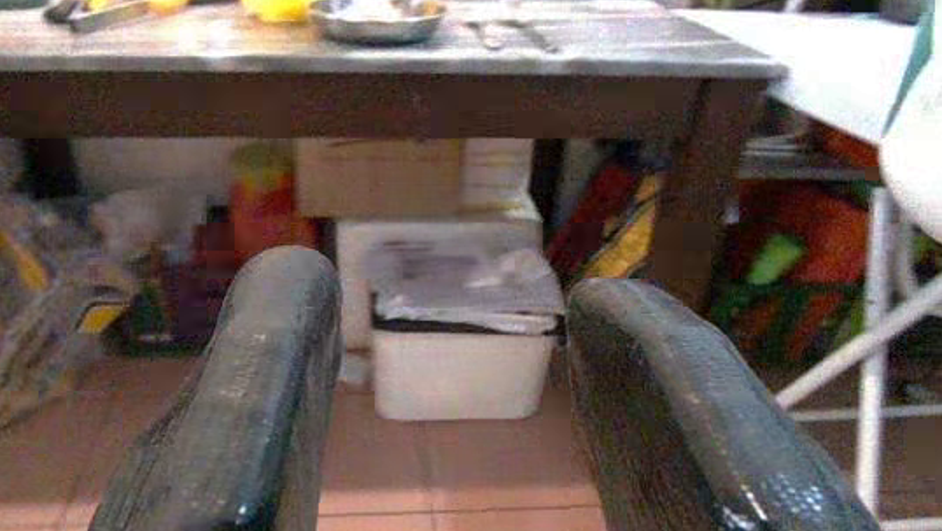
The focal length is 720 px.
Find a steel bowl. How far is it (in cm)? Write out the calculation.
Position in the image: (351, 18)
Endpoints: (312, 19), (440, 19)
Size in the image = 440 − 312 = 128 px
Real size ≈ 12.8 cm
Depth = focal length × real size ÷ size in the image = 720 × 12.8 ÷ 128 = 72.0 cm
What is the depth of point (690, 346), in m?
0.08
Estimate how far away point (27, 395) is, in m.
1.16
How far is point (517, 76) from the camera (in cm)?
71.6
